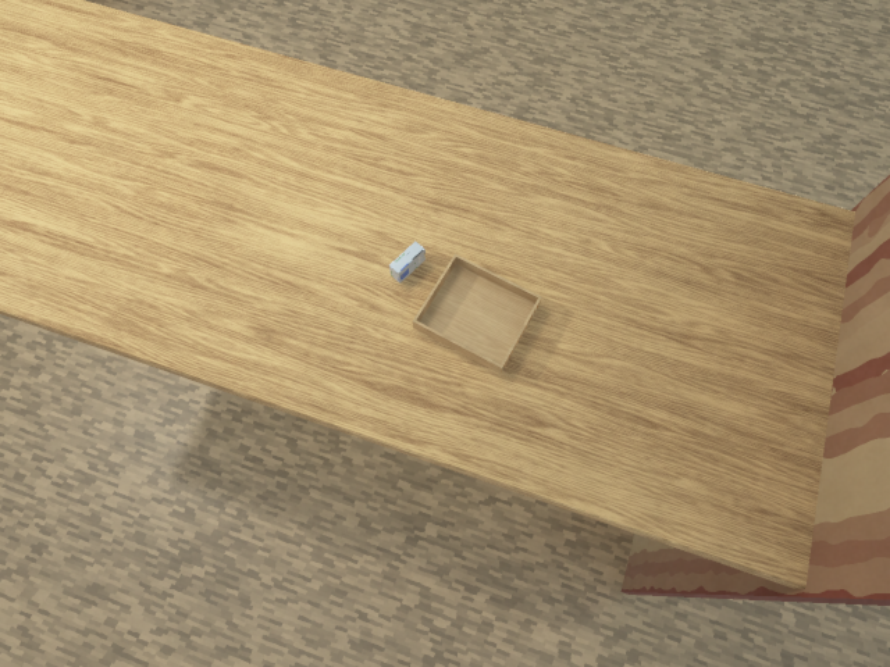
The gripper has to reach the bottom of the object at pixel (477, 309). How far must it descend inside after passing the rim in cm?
2.2
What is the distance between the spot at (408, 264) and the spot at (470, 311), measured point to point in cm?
11.0
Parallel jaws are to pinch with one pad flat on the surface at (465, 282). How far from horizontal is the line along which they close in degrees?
90
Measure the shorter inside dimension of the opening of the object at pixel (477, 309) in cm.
11.3
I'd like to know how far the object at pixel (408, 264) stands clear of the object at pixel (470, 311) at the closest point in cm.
3.9
